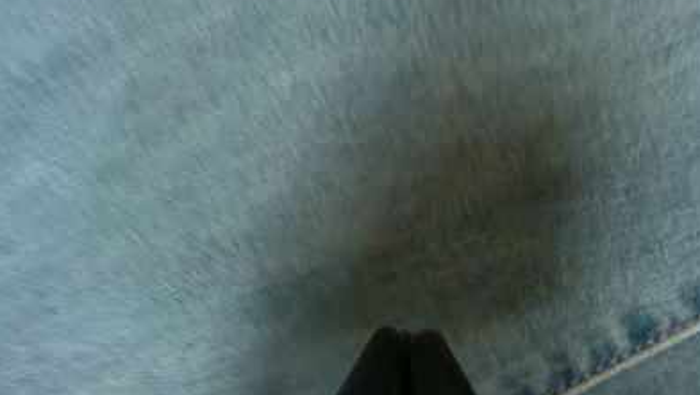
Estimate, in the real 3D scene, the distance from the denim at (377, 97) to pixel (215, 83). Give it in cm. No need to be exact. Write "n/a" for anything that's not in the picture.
The vector from the denim at (377, 97) to pixel (215, 83) has a length of 4 cm.
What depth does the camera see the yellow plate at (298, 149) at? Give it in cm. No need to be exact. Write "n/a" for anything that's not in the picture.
n/a
